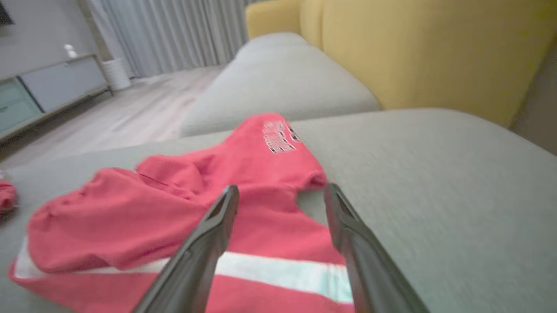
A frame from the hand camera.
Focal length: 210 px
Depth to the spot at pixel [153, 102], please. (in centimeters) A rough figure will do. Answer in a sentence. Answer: The distance from the camera to the spot at pixel [153, 102] is 203 cm.
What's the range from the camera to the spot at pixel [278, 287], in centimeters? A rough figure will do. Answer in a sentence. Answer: Seen from the camera, the spot at pixel [278, 287] lies at a depth of 13 cm.
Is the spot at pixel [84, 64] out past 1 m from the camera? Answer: Yes.
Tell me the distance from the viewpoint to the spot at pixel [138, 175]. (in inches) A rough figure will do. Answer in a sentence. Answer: The camera is separated from the spot at pixel [138, 175] by 8 in.
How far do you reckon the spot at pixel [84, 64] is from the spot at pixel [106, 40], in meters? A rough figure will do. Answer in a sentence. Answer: The vector from the spot at pixel [84, 64] to the spot at pixel [106, 40] has a length of 1.05 m.
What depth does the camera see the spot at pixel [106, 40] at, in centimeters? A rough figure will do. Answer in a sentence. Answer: The estimated depth of the spot at pixel [106, 40] from the camera is 283 cm.
